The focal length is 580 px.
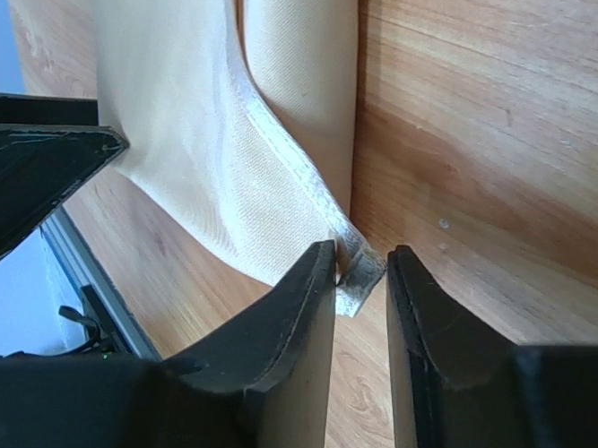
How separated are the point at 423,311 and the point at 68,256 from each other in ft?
2.018

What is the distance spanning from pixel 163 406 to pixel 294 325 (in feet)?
0.175

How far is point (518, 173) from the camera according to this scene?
124 mm

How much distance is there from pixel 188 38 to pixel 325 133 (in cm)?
9.4

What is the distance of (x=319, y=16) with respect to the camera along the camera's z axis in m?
0.149

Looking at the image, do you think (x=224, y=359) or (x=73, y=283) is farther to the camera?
(x=73, y=283)

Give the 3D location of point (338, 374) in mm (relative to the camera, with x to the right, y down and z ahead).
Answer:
(16, 57, 222)

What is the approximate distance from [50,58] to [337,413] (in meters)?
0.388

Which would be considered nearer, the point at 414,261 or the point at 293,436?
the point at 293,436

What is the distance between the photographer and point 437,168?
14.5 cm

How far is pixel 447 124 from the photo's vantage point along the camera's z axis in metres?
0.138

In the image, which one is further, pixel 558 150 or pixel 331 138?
pixel 331 138

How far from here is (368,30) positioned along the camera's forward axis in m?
0.152

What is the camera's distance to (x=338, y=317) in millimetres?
211

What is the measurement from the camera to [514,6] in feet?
0.369

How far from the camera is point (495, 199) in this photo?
0.132 m

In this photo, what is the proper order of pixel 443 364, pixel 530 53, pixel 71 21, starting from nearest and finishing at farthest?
1. pixel 443 364
2. pixel 530 53
3. pixel 71 21

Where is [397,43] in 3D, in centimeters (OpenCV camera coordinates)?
(2.5, -4.6, 14.4)

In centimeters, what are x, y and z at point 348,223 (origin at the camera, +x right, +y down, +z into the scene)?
(1.4, 0.0, 15.9)

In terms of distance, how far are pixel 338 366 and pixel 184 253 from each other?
0.471 feet

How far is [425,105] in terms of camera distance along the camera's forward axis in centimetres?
14.2

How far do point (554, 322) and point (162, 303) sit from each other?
0.314 m

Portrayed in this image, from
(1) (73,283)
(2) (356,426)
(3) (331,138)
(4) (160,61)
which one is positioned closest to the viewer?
(3) (331,138)
